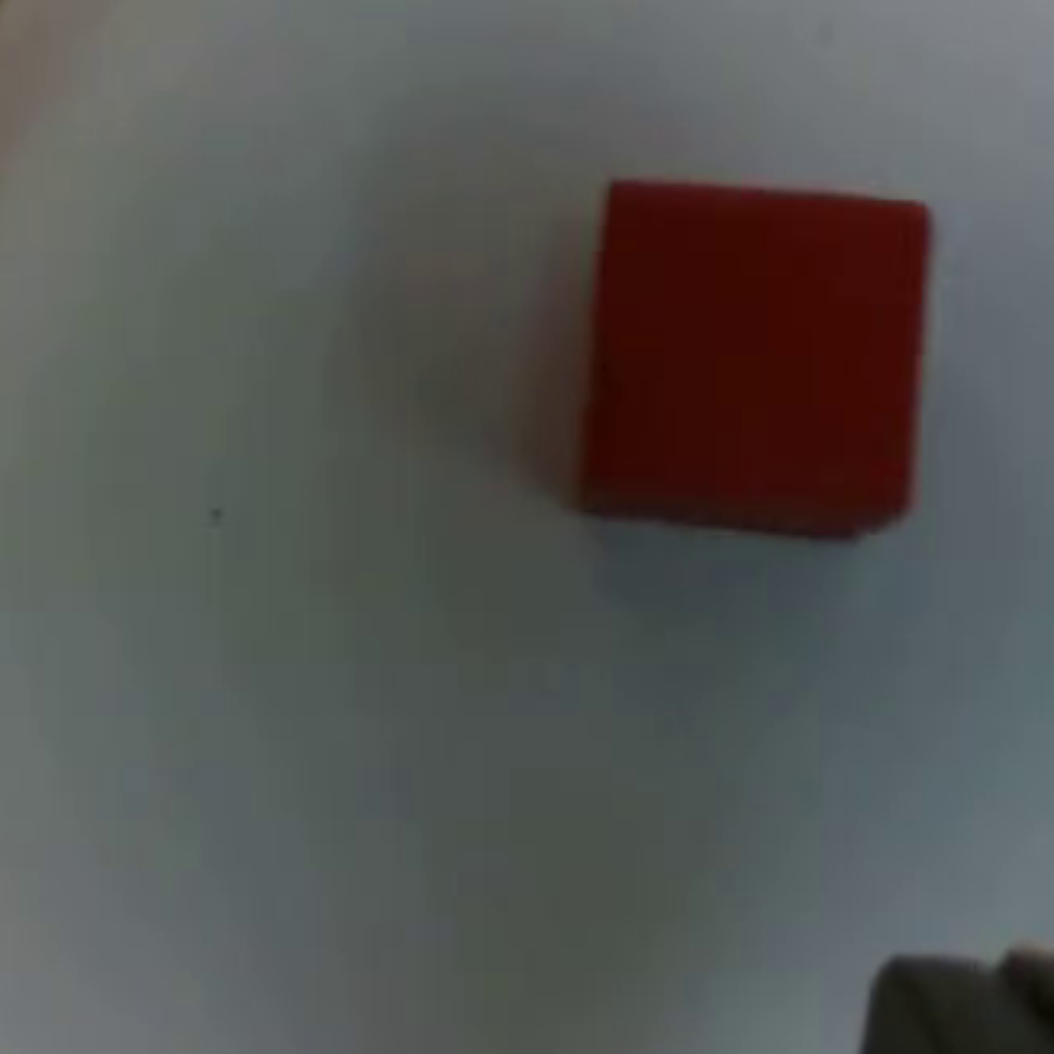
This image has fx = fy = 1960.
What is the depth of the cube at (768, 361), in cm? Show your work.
Actual size ≈ 4.8 cm
Endpoints: (594, 348), (918, 373)
Size in pixels = √((918 − 594)² + (373 − 348)²) = 325 px
Depth = focal length × actual size ÷ size in pixels = 1960 × 4.8 ÷ 325 = 28.9 cm
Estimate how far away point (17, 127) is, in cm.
37.2
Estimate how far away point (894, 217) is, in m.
0.302
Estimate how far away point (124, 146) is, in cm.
36.9
